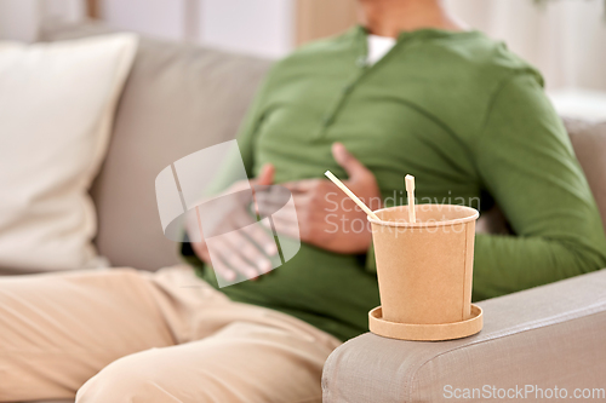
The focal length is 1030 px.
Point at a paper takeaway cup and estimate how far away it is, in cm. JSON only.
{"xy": [426, 272], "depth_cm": 91.3}
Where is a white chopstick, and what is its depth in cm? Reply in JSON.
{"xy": [352, 195], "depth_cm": 92.8}
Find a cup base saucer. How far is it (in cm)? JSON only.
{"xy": [426, 328], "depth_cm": 92.5}
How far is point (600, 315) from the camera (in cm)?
99.9
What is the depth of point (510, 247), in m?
1.175
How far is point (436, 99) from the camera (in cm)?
134.5
